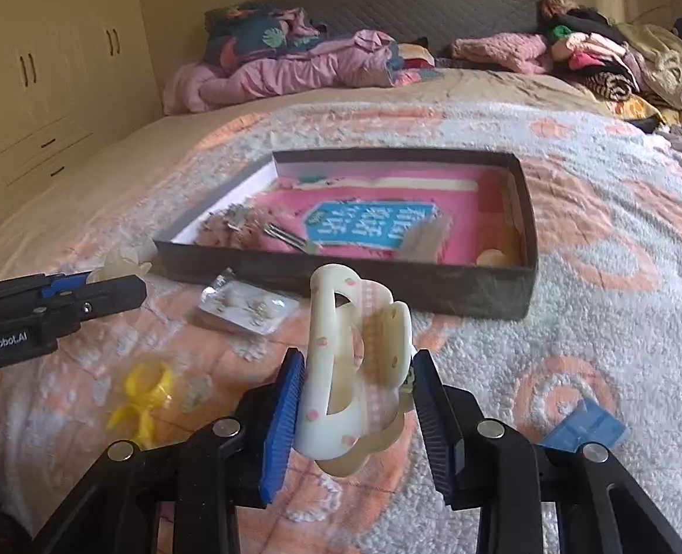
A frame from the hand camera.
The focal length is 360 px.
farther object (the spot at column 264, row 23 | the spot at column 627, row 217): spot at column 264, row 23
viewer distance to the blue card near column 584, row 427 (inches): 4.8
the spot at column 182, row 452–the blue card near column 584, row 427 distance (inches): 6.1
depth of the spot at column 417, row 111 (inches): 25.8
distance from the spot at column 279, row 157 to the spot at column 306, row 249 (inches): 8.7
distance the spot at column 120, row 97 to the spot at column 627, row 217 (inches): 117.4
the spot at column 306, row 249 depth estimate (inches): 11.1
